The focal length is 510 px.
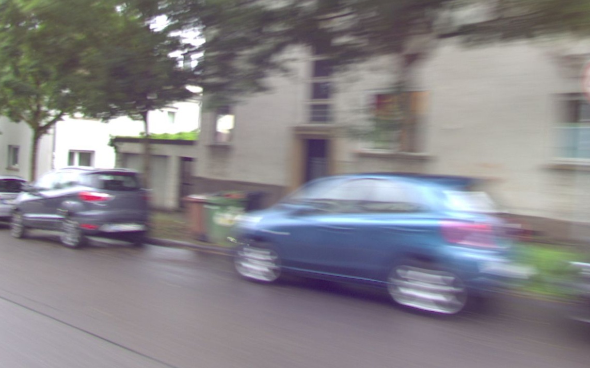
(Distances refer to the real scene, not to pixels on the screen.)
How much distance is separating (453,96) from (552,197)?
294 centimetres

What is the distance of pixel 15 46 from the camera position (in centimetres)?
1518

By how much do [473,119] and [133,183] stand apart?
765 cm

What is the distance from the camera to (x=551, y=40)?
29.6 feet

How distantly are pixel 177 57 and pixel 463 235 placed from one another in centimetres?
973

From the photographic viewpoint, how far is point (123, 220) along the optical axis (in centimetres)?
1047

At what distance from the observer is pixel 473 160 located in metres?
11.5

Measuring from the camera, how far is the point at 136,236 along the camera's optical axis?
1122 cm

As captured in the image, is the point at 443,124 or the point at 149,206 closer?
the point at 149,206

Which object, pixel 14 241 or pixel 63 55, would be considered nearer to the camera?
pixel 14 241

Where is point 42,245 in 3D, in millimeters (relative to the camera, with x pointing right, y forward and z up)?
(-5390, 10834, -1265)

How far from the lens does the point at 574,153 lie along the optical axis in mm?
10489

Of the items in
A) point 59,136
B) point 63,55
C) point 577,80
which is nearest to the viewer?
point 577,80

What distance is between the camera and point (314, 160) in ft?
47.7

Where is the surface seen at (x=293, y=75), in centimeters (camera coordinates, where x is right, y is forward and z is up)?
(-5, 1453, 301)

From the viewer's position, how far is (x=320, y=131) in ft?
45.6

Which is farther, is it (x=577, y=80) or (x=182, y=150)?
(x=182, y=150)

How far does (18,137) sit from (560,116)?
82.8 feet

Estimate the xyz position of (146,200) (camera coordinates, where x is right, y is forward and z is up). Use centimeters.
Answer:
(-319, 1096, -34)

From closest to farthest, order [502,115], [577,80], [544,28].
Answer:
[544,28]
[577,80]
[502,115]

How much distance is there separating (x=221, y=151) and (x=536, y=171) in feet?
30.8

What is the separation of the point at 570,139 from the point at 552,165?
631mm

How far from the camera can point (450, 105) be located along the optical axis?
38.7 ft
